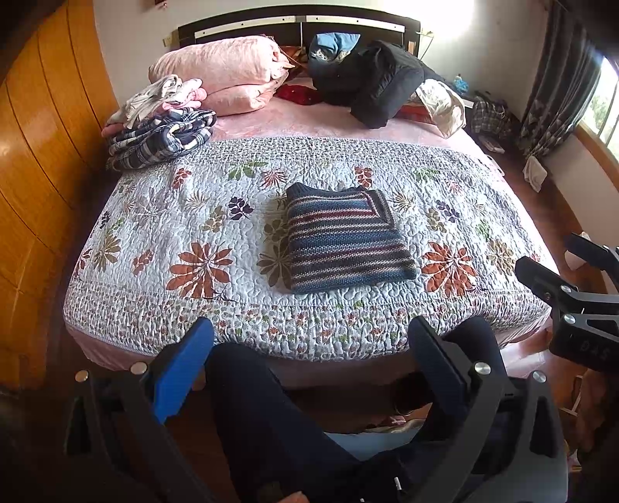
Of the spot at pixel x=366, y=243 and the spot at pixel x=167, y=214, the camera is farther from the spot at pixel x=167, y=214.
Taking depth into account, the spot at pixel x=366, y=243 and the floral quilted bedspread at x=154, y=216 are 61.6 cm apart.
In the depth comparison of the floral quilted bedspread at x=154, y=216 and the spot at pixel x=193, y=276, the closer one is the spot at pixel x=193, y=276.
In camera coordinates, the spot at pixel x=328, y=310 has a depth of 46.5 cm.
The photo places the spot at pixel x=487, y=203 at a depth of 65.1 cm.
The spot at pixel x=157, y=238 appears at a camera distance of 56.6 cm.
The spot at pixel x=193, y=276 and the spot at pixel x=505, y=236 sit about 91.2 cm from each other.
